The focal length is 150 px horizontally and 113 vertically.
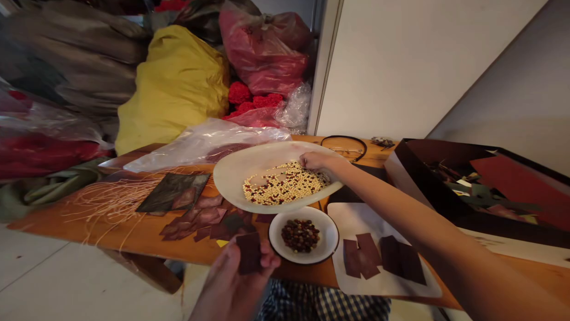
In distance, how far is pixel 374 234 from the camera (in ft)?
0.823

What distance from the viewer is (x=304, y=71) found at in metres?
0.711

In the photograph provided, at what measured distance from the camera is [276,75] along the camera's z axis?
27.74 inches

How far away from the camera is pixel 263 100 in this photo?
2.546 ft

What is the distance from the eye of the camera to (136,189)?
38.1 centimetres

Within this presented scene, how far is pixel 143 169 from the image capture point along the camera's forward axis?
0.460 m

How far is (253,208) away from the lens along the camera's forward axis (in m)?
0.236

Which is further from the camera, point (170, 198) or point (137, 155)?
point (137, 155)

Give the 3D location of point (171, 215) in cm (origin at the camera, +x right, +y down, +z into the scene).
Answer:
(-24.0, 15.5, 30.7)

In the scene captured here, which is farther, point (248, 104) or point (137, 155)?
point (248, 104)

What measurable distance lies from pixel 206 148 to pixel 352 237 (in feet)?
1.904

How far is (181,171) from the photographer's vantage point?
1.471ft

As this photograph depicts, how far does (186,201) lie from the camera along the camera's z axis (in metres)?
0.337

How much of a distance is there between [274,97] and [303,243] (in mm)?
823

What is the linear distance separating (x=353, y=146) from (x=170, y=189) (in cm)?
63.8

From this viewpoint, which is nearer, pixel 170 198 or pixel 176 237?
pixel 176 237

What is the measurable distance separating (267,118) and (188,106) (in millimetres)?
389

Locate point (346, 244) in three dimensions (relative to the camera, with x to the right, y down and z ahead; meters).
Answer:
(0.104, 0.187, 0.238)

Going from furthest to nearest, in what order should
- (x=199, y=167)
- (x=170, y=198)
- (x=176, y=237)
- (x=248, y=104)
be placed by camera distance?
(x=248, y=104) → (x=199, y=167) → (x=170, y=198) → (x=176, y=237)

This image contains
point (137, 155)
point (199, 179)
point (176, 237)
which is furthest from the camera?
point (137, 155)

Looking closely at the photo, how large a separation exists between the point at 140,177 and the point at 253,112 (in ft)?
1.953

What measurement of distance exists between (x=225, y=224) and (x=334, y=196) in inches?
10.57

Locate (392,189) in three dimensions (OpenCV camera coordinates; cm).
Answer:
(16.7, 6.0, 22.0)
